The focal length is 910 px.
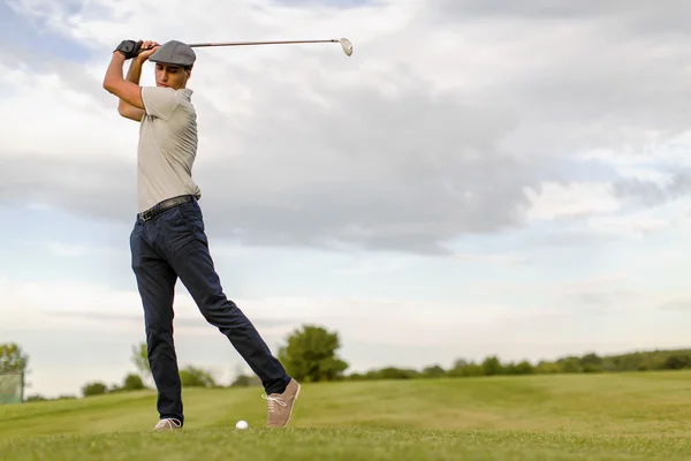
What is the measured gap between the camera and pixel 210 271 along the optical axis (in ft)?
24.3

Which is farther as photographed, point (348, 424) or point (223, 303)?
point (348, 424)

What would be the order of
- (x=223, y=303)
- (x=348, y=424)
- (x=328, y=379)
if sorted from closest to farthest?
(x=223, y=303), (x=348, y=424), (x=328, y=379)

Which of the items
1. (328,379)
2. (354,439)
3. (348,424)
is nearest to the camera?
(354,439)

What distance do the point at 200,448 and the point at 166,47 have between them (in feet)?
11.9

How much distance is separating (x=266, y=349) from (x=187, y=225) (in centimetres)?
121

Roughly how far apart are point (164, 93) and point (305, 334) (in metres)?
15.7

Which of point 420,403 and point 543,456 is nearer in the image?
point 543,456

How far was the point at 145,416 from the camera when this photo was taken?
18.7 meters

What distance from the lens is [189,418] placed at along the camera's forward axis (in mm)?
18203

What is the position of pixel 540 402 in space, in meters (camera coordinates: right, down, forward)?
(4.31, 3.80, 20.08)

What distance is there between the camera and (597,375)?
76.0 feet

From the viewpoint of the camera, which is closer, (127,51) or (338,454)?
(338,454)

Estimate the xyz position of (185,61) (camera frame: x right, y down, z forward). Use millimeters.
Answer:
(-1335, -1413, 7613)

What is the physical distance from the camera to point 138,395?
23.3 meters

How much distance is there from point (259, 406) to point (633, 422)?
807 centimetres

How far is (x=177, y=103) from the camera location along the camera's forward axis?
7.51 m

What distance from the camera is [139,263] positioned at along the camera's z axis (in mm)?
7613

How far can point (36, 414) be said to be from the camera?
1988 centimetres

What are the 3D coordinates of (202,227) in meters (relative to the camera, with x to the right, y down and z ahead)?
(-1.18, -0.02, 7.48)

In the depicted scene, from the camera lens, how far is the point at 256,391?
22.8 m

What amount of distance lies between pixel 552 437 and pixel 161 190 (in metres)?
3.98

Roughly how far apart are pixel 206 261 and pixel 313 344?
15.9 meters
